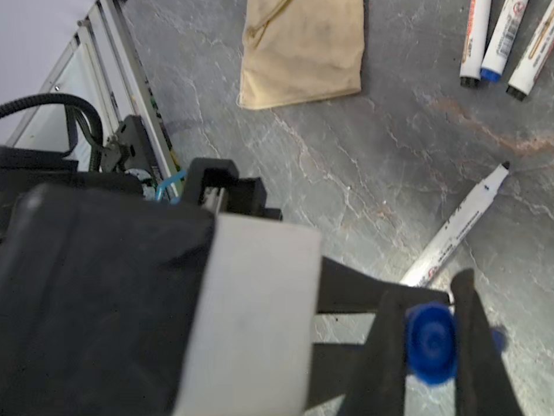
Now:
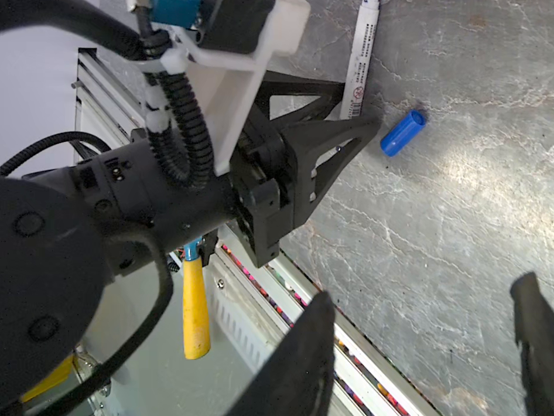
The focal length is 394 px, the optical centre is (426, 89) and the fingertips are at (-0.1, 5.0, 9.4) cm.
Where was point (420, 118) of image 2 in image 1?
[496, 341]
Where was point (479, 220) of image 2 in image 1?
out of view
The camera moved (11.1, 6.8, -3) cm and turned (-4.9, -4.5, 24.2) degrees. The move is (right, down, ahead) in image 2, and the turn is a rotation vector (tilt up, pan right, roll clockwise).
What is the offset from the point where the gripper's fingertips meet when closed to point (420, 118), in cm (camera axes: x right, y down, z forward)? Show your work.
In image 1: (496, 341)
Lens distortion: small
Without the rotation = (496, 341) rotated by (4.9, 4.5, -24.2) degrees = (613, 247)
Disparity in x = 613 − 420 = 193 px
Pixels from centre = 613 − 426 = 187 px
Depth = (focal length × move right − pixels from centre × move ahead) / disparity = (394 × 11.1 − 187 × (-3)) / 193 = (4373.4 − (-561)) / 193 = 4934.4 / 193 = 25.6 cm
Right of the camera = (x − centre x) × depth / focal length = (420 − 426) × 25.6 / 394 = -0.4 cm
Down from the camera = (y − centre y) × depth / focal length = (118 − 89) × 25.6 / 394 = 1.9 cm
Offset = (right, down, depth) − fingertips = (-0.4, 1.9, 25.6) − (-0.1, 5.0, 9.4) = (-0.3, -3.1, 16.2) cm
Between the fingers? no
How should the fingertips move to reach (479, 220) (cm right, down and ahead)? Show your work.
In image 1: out of view, so can't triangulate
Depth by eye ≈ 24.4 cm
Right of the camera ≈ 3.2 cm
Down from the camera ≈ 7.6 cm
Offset = (right, down, depth) − fingertips = (3.2, 7.6, 24.4) − (-0.1, 5.0, 9.4) = (3.3, 2.6, 15.0) cm
Between the fingers? no
